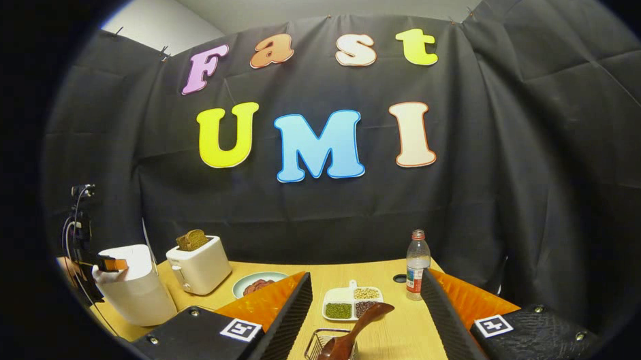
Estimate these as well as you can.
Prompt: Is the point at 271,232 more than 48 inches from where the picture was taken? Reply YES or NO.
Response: NO.

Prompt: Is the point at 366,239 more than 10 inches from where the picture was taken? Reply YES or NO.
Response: YES.

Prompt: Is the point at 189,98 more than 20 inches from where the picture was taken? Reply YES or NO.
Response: YES.

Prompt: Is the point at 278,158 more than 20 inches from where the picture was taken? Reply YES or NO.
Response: YES.

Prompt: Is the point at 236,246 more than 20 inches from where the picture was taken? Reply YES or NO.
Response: YES.

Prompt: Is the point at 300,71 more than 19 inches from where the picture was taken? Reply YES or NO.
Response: YES.

